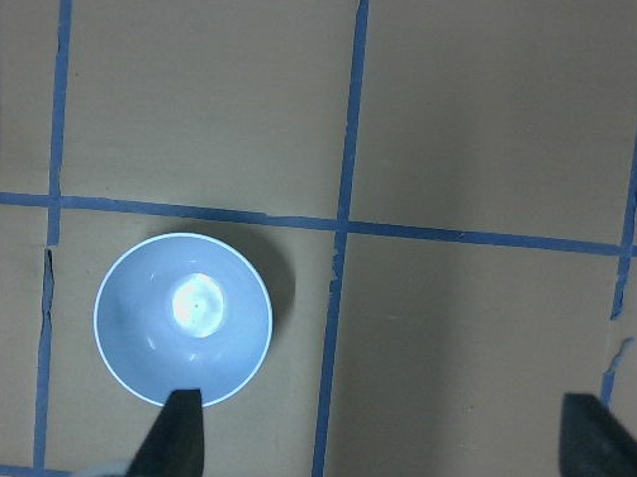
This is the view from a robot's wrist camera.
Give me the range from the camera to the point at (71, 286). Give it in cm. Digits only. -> 50.7
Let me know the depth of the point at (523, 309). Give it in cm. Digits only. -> 50.7
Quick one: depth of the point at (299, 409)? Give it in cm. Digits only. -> 51.9
